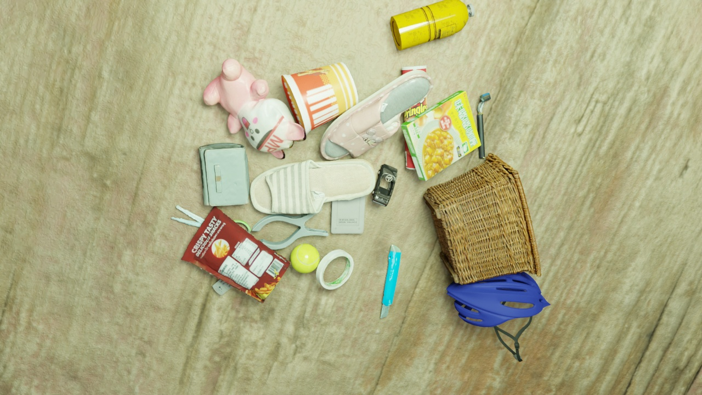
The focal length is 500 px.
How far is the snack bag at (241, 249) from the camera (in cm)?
108.6
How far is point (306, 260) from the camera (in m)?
1.084
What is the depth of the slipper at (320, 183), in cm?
107.2
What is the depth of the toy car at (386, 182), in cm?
109.7
